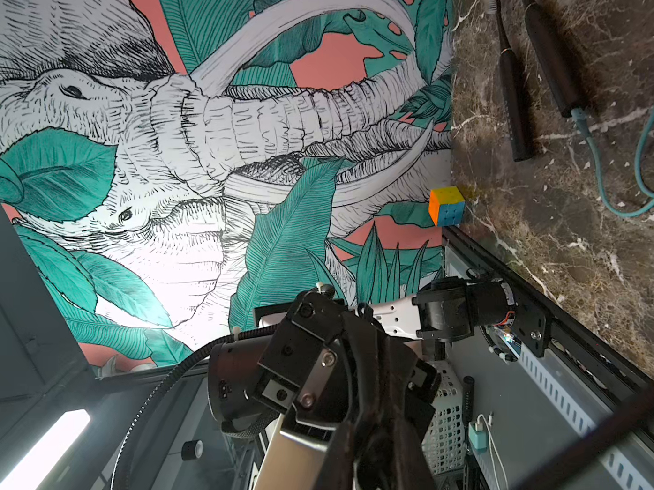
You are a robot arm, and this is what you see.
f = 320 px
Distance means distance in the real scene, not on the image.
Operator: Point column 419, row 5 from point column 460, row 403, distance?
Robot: Best guess: 809 mm.
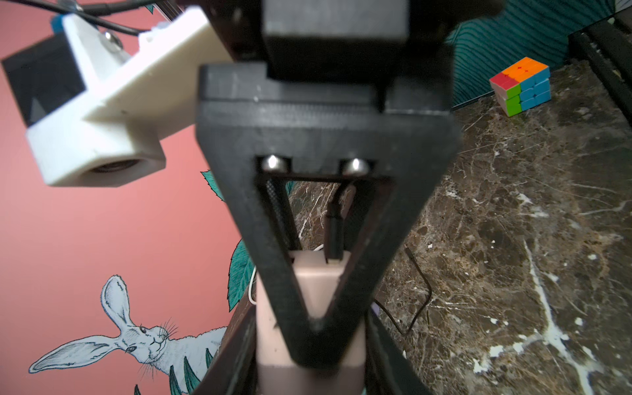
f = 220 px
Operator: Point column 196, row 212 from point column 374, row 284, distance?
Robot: Best guess: 640 mm.
